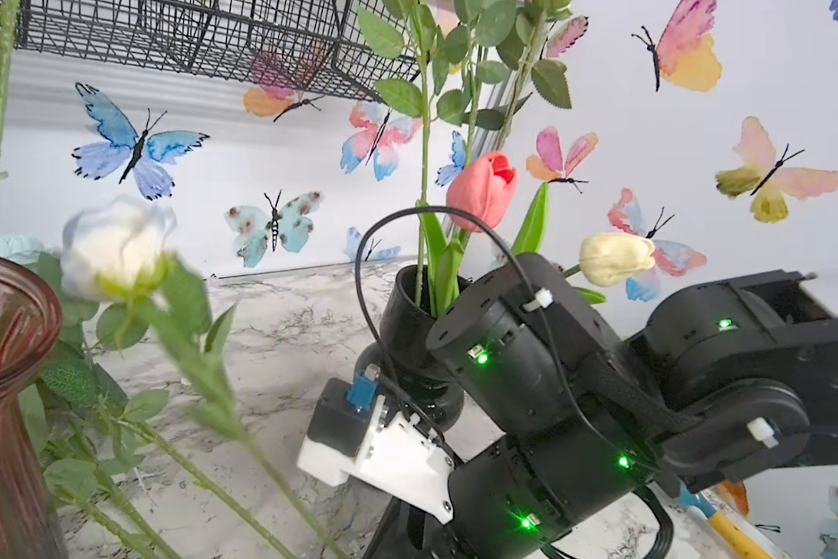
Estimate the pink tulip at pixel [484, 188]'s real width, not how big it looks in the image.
3.1 cm
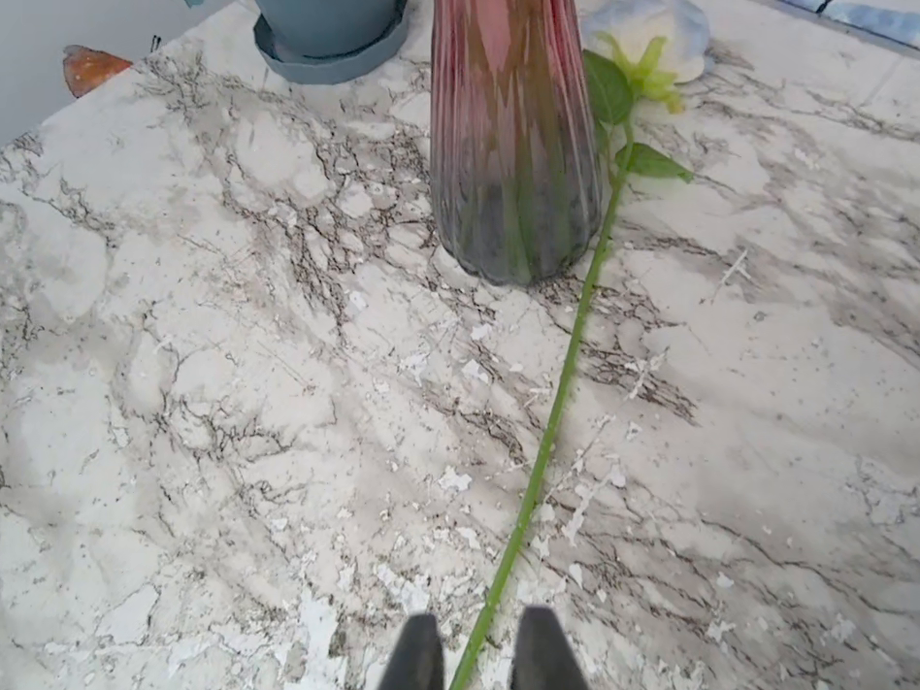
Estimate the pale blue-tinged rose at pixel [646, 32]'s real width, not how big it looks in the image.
7.6 cm
